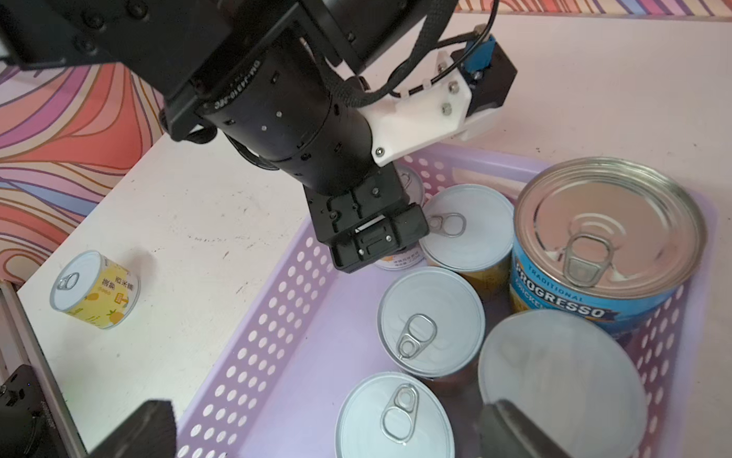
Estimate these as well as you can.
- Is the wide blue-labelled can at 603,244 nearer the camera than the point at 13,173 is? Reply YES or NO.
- YES.
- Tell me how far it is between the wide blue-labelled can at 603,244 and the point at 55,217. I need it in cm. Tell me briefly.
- roughly 76.6 centimeters
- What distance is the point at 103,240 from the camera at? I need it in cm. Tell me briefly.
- Roughly 52.0 centimeters from the viewpoint.
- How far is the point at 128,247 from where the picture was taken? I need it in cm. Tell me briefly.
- Depth: 49.4 centimeters.
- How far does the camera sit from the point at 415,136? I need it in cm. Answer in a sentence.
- I'd say 23.2 centimeters.
